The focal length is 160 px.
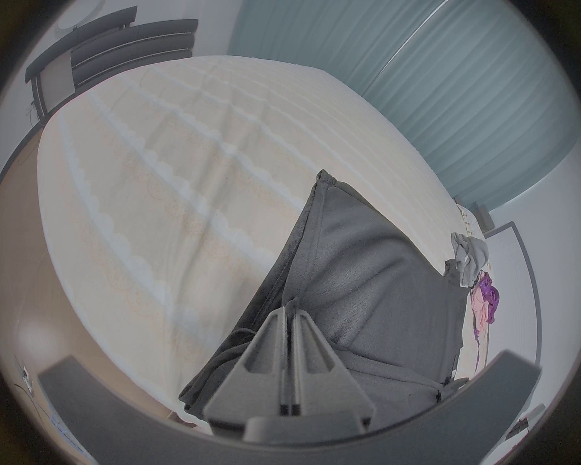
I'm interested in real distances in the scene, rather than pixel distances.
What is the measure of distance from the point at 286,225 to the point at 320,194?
0.206ft

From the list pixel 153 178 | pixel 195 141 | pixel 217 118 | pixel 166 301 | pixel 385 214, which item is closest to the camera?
pixel 166 301

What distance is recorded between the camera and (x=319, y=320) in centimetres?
12.4

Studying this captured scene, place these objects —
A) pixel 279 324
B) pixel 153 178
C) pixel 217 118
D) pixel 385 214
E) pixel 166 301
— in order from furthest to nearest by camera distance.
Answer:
pixel 385 214, pixel 217 118, pixel 153 178, pixel 166 301, pixel 279 324

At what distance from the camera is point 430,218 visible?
1.202 ft

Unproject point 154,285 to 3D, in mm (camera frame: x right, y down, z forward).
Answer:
(-104, 40, 93)

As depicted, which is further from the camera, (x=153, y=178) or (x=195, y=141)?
(x=195, y=141)

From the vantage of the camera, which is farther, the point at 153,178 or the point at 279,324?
the point at 153,178

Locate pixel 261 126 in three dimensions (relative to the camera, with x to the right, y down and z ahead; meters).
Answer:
(-0.043, -0.160, 0.207)

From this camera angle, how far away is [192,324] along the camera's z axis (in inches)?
3.76

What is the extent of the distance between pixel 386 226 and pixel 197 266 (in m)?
0.236

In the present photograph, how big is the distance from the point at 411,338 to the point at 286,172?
11.82 inches

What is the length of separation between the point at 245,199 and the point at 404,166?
21.80 inches

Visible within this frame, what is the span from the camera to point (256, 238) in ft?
0.468

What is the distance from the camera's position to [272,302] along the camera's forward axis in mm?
115

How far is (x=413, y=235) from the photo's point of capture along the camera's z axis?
10.66 inches

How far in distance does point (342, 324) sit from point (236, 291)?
10.1 centimetres

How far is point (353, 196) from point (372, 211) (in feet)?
0.112

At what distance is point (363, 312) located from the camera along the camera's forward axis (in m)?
0.146

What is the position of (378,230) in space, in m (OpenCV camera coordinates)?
(0.119, -0.003, 0.196)

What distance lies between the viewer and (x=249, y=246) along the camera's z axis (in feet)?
0.450

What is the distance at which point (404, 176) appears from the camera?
0.388 m

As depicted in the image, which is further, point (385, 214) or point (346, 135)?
point (346, 135)
